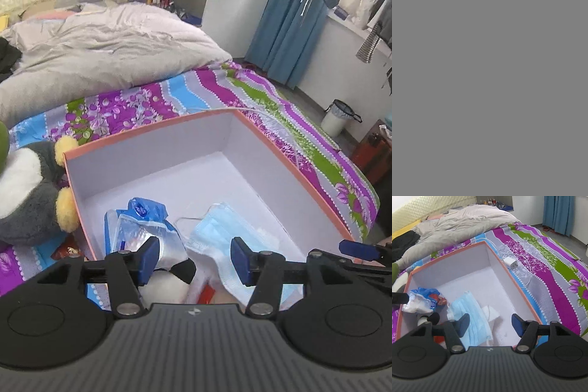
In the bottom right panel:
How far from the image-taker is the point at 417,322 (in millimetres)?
295

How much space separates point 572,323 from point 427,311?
0.394 m

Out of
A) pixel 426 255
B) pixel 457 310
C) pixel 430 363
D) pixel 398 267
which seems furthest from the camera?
pixel 426 255

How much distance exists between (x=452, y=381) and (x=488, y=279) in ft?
1.232

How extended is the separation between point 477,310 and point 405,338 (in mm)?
219

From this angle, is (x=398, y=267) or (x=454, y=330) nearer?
(x=454, y=330)

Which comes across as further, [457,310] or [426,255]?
[426,255]

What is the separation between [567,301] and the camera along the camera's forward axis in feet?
0.942

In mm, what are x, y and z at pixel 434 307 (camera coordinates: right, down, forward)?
(-148, 37, 273)

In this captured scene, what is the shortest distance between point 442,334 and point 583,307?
39.1 cm

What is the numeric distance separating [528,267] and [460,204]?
173.1 cm

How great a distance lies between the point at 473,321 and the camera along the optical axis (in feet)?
0.859

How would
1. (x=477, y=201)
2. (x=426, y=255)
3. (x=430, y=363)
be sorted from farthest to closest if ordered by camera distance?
(x=477, y=201) → (x=426, y=255) → (x=430, y=363)

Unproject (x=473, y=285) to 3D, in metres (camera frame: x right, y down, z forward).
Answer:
(-0.058, -0.030, 0.397)

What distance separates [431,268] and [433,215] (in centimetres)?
161.0

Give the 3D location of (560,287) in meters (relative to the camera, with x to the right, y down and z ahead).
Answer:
(0.234, -0.019, 0.319)

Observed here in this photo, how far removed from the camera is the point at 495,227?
0.636m

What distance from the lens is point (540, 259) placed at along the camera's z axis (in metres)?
0.401

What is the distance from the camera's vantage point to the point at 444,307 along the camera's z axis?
1.117 feet

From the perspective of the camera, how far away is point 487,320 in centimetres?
26.5

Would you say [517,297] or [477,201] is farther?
[477,201]

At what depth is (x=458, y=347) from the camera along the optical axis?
0.191ft

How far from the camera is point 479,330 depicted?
23.9cm
